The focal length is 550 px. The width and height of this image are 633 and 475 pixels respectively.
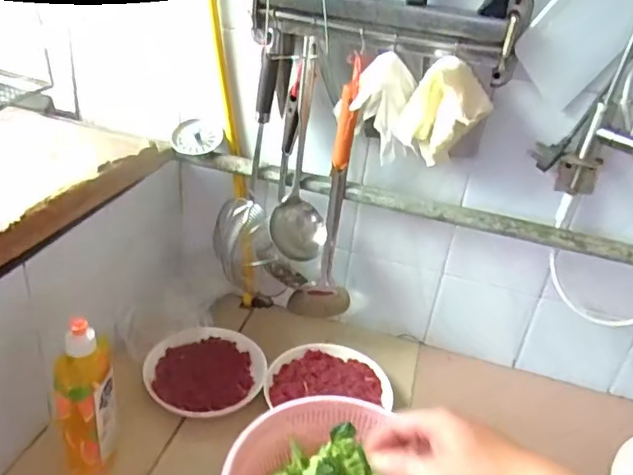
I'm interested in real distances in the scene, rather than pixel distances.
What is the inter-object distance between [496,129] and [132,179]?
1.594 ft

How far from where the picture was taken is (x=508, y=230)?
28.59 inches

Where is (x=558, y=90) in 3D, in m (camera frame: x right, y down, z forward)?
(0.297, -0.180, 0.677)

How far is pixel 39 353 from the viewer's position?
656 mm

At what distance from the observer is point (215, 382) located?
799mm

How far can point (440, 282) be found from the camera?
0.882 m

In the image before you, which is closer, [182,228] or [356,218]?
[356,218]

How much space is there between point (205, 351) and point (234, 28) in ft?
1.553

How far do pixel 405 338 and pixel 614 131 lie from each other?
0.460 m

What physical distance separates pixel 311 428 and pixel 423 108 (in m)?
0.417

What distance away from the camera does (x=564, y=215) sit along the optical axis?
744 mm

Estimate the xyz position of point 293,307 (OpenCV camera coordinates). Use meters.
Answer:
(-0.038, 0.113, 0.890)

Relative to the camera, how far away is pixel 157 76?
0.826m

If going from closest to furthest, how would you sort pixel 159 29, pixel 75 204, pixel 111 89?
pixel 75 204 < pixel 159 29 < pixel 111 89

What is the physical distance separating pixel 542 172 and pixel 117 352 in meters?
0.647

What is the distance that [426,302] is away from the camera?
0.906 m

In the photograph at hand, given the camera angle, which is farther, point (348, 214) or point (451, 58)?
point (348, 214)

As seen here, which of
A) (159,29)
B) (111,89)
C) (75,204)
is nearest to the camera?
(75,204)

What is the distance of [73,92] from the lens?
35.32 inches

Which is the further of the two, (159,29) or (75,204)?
(159,29)

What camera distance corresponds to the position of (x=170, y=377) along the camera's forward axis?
0.789 meters

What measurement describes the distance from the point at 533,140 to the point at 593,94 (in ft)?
0.284

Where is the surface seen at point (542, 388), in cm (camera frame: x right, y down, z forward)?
(35.6, 23.7, 86.8)
